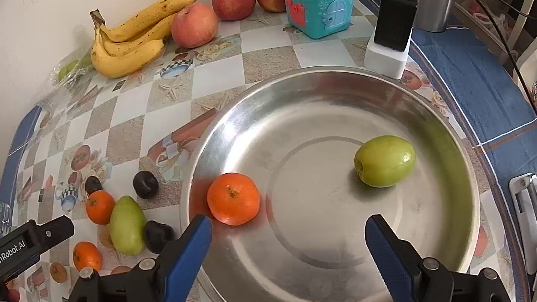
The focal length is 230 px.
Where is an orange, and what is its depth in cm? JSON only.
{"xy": [233, 199], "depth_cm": 15.6}
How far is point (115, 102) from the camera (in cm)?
26.6
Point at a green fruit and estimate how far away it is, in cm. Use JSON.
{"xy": [384, 160], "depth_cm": 15.4}
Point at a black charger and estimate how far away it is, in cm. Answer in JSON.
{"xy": [393, 25], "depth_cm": 19.2}
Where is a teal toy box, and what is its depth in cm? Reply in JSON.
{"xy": [318, 0], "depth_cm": 22.3}
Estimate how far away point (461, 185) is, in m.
0.147
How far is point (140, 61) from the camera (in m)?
0.282
